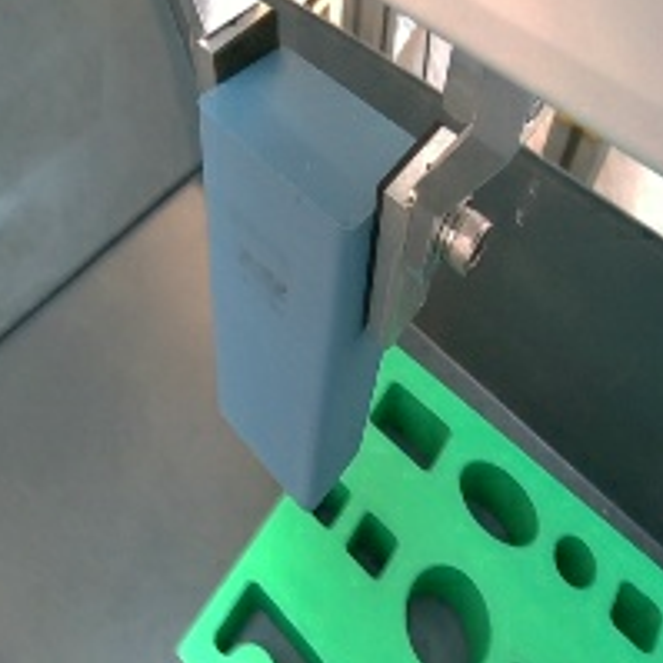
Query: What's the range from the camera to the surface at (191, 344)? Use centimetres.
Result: 47.4 cm
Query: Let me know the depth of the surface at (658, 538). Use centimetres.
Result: 40.9 cm
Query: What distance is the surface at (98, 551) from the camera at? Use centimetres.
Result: 38.3 cm
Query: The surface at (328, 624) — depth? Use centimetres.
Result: 32.3 cm
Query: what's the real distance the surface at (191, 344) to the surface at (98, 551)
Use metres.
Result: 0.157 m
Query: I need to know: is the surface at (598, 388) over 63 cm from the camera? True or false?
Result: false
